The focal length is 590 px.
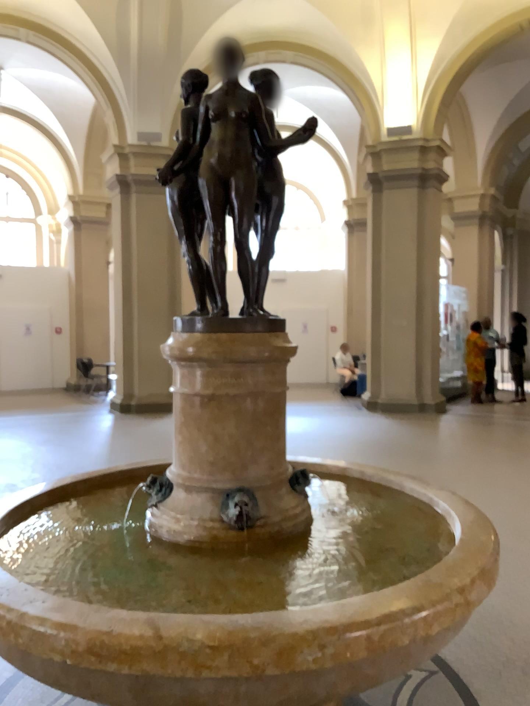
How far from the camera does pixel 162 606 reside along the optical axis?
185 cm

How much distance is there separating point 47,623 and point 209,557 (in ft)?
2.53

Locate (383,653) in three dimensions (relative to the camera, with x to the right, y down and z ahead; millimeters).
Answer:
(306, 789, 1542)

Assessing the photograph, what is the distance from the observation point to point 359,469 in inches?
118

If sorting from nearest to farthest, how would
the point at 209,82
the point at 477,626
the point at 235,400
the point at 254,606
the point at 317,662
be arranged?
the point at 317,662, the point at 254,606, the point at 235,400, the point at 209,82, the point at 477,626

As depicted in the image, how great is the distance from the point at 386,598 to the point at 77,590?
92 cm

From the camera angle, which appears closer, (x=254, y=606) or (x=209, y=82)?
(x=254, y=606)

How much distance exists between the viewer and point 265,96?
93.0 inches

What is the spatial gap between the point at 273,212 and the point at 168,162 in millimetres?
446

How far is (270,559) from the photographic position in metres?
2.18

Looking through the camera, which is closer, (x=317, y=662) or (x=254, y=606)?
(x=317, y=662)

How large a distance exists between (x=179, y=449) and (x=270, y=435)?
1.12ft

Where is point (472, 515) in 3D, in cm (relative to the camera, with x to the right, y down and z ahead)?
(76, 61, 218)

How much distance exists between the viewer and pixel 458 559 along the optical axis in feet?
5.96

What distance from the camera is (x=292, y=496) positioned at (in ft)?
7.47

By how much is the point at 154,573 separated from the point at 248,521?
376 mm

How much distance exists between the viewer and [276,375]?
219cm

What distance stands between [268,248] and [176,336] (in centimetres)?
52

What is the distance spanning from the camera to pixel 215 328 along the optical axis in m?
2.14

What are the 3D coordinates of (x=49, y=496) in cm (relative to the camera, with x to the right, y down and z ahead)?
(-95, 64, 259)

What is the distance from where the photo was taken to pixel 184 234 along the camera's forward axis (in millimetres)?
2330

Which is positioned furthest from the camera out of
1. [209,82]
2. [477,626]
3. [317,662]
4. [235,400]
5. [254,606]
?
[477,626]

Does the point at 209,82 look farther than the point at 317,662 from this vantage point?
Yes
